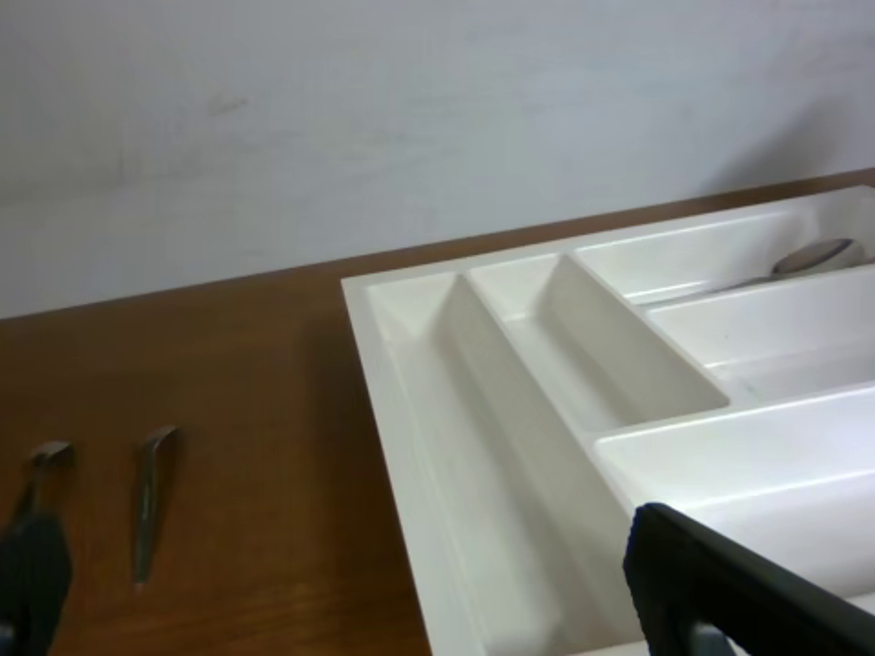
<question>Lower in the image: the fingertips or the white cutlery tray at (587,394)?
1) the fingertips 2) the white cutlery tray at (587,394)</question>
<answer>1</answer>
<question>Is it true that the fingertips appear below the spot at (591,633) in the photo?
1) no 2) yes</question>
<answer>1</answer>
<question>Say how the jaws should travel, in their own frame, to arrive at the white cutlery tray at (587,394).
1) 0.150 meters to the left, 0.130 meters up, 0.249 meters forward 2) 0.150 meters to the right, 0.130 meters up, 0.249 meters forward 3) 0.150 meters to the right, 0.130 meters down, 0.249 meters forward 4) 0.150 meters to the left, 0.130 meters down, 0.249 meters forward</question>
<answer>3</answer>
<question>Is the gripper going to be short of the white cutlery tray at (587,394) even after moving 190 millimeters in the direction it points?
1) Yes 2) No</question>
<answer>1</answer>
